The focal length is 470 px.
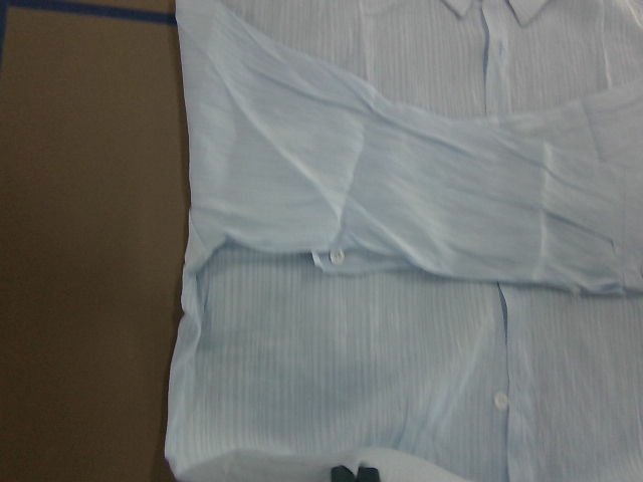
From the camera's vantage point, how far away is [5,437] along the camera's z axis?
11.96 inches

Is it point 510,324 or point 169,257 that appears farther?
point 510,324

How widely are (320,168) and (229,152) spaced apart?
0.073 m

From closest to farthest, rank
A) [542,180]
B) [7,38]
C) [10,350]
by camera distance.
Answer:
[10,350]
[7,38]
[542,180]

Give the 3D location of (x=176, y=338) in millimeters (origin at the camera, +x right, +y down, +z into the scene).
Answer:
(-106, 69, 339)

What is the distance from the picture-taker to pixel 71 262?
33.6cm

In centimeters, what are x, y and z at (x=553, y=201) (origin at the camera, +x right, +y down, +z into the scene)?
(20.7, -3.8, 41.9)

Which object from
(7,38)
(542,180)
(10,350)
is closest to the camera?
(10,350)

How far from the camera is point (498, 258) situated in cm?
39.8

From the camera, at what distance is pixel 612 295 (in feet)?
1.351

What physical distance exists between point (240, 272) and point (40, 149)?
0.576 ft

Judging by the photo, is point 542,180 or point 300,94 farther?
point 542,180

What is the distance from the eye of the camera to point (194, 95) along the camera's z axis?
37.3 centimetres

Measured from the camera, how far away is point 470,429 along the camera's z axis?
0.362 meters

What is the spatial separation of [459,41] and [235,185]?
254 millimetres

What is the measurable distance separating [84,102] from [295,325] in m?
0.238

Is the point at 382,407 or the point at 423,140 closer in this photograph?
the point at 382,407

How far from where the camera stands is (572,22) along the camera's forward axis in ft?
1.529

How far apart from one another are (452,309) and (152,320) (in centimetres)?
23.2

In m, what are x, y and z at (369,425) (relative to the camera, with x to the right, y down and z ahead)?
(0.035, 0.133, 0.343)

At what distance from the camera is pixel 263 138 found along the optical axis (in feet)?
1.227

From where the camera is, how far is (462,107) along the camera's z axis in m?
0.420

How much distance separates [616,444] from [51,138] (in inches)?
20.13
